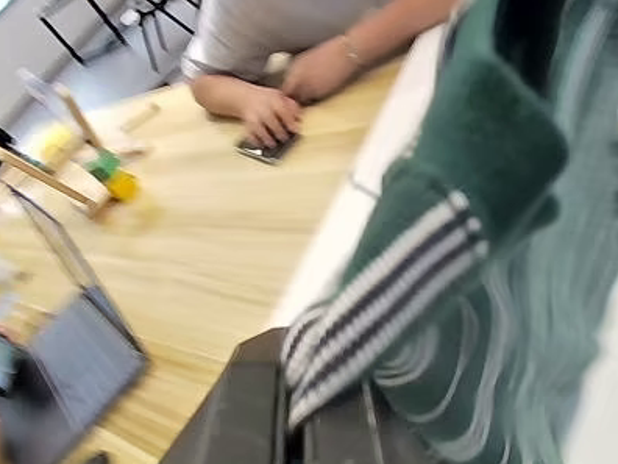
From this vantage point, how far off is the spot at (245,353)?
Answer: 7.2 centimeters
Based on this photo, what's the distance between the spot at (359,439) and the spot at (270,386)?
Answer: 1.4 centimeters
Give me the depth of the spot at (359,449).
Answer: 5.8 centimeters
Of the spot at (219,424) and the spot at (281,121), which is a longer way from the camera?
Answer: the spot at (281,121)
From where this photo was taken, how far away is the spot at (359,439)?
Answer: 5.9 centimeters
